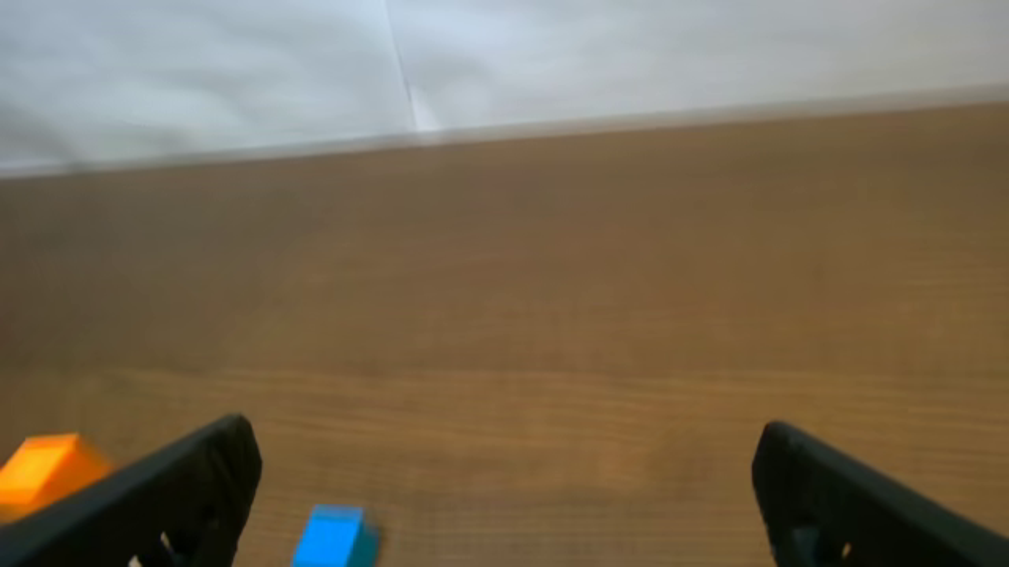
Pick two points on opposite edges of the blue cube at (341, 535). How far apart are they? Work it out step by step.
True size ≈ 3.5 cm
Opposite edges: (301, 535), (379, 535)
Size in the image = 379 - 301 = 78 px
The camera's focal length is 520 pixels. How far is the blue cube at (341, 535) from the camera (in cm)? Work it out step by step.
Depth = focal length × true size / size in the image = 520 × 3.5 / 78 = 23.3 cm
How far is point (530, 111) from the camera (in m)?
0.60
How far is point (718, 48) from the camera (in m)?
0.53
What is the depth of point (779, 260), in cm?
37.1
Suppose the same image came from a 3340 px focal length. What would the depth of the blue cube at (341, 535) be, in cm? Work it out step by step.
Depth = focal length × true size / size in the image = 3340 × 3.5 / 78 = 149.9 cm
